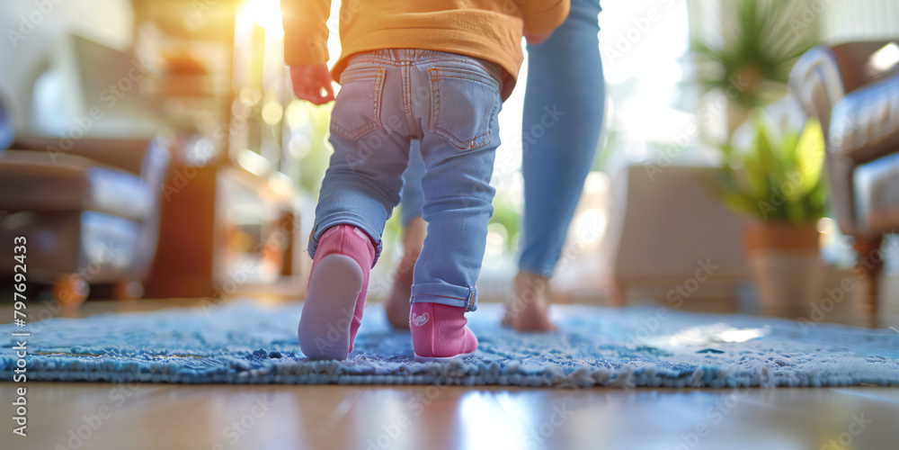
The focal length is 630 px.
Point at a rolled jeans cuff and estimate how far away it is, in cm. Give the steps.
Pixel: (342, 221)
Edges: (312, 229), (378, 237)
Apparent span = sqrt((378 - 312)**2 + (237 - 229)**2) = 66 px
Actual span ~ 8.1 cm
Distance = focal length * actual span / apparent span = 630 * 8.1 / 66 = 77.3 cm
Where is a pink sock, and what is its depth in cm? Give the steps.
Pixel: (335, 292)
Edges: (321, 358), (351, 225)
Apparent span = sqrt((351 - 321)**2 + (358 - 225)**2) = 136 px
Actual span ~ 15.6 cm
Distance = focal length * actual span / apparent span = 630 * 15.6 / 136 = 72.3 cm
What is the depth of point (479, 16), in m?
0.818
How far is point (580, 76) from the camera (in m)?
1.086
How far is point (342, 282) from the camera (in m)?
0.710
